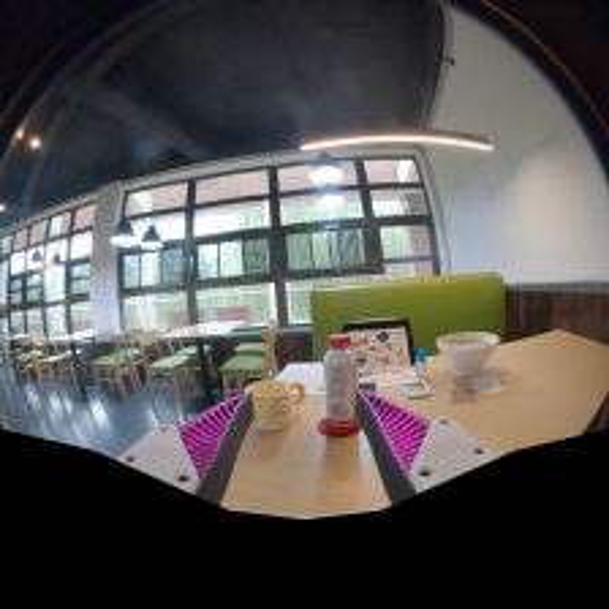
Prompt: From the camera, how far is the bottle located at (341,379)? Measure in metres.
Response: 0.47

Prompt: Compute the depth of pixel (156,305) in camera coordinates. Measure in metres.
Response: 3.04

Prompt: Which object has the greater depth, the white bowl located at (468,352) or pixel (218,292)?
Response: pixel (218,292)

Prompt: Camera-to-pixel (205,294) range? Measure in metres.
Response: 3.05

Prompt: How far from the bottle located at (341,379) is pixel (251,224)? Measure in metres.
Response: 2.90

Prompt: Looking at this photo, would you say pixel (485,357) is nearer to the camera than pixel (199,308)?
Response: Yep

